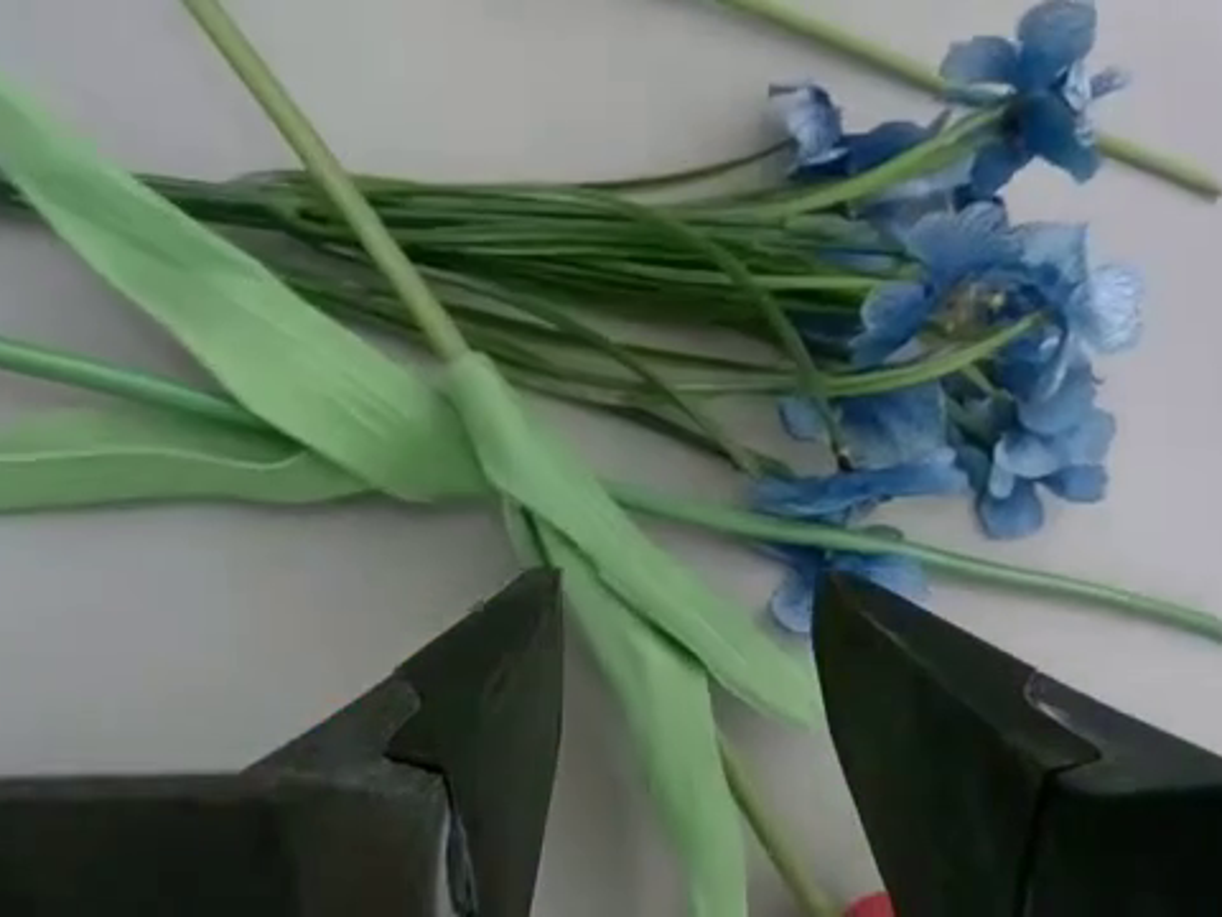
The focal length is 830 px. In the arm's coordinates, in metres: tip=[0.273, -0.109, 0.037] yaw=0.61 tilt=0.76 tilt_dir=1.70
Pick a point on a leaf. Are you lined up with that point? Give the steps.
Leaf: at (64, 459)
Where the gripper would land if lowered straight down: (647, 621)
Gap right in the image ≈ -0.080 m
Gap up in the image ≈ 0.020 m
Image right, in the arm's axes = (cos(yaw), sin(yaw)) = (cos(0.61), sin(0.61)) = (0.820, 0.573)
Image up, in the arm's axes = (-sin(yaw), cos(yaw)) = (-0.573, 0.820)
Move = gap right · image right + gap up · image up = -0.080 · (0.820, 0.573) + 0.020 · (-0.573, 0.820) = (-0.077, -0.029) m
New position = tip + move = (0.273, -0.109) + (-0.077, -0.029) = (0.196, -0.138) m
Length of the move = √((-0.077)² + (-0.029)²) = 0.082 m
Lined up (within 0.02 m)? 0.082 ≥ 0.02, so no
